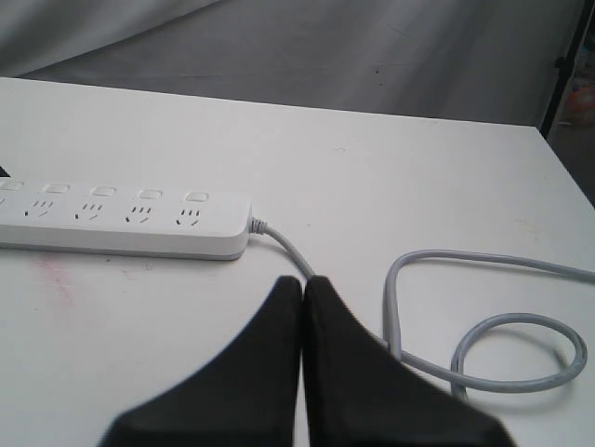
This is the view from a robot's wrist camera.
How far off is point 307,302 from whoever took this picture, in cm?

Its depth is about 10.1 centimetres.

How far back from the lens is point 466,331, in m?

Somewhere near 0.346 metres.

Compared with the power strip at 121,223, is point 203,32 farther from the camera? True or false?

True

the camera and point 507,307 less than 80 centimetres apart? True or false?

True

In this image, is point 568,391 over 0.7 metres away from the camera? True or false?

False

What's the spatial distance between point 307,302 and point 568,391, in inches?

Around 11.5 inches.

